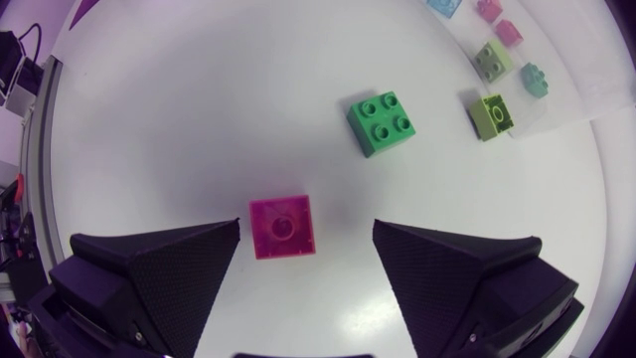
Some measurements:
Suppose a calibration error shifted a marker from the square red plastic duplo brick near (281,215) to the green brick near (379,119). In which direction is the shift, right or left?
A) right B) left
A
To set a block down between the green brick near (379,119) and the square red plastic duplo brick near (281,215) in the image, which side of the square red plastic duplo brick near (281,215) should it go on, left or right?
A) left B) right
B
